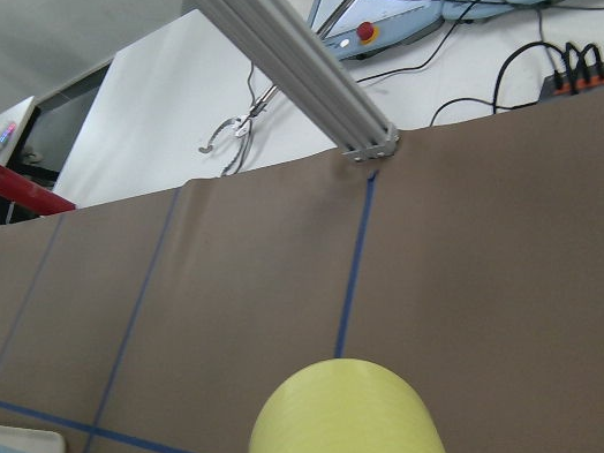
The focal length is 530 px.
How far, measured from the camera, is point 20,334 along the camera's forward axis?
1.032m

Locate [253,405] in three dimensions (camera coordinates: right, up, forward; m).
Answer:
(-0.055, -0.201, 0.596)

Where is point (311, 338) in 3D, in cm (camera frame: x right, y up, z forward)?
(1.1, -12.4, 58.6)

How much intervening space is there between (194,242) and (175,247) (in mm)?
42

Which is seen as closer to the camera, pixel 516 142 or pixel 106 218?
pixel 516 142

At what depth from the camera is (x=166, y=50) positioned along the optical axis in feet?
4.896

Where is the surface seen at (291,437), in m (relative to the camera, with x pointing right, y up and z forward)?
(-0.003, -0.062, 0.155)

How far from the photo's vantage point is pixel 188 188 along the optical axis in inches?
34.74

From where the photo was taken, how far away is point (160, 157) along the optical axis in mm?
1225

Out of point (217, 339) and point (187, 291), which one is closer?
point (217, 339)

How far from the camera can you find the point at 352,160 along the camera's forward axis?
0.662 m

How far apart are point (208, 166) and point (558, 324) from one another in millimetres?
785

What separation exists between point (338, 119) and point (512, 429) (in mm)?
353

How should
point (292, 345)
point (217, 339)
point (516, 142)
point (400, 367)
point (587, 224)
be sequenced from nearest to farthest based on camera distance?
point (587, 224) → point (400, 367) → point (516, 142) → point (292, 345) → point (217, 339)

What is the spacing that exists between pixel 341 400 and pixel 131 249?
0.813m

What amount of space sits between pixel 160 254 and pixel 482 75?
0.550 m

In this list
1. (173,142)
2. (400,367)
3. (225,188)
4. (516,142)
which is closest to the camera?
(400,367)

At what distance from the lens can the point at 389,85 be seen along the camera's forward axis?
2.802ft

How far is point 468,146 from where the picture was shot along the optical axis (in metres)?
0.571

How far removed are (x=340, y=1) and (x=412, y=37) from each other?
0.704ft

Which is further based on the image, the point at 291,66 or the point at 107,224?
the point at 107,224

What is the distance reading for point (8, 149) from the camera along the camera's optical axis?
6.857 ft

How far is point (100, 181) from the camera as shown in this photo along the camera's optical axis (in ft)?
4.492
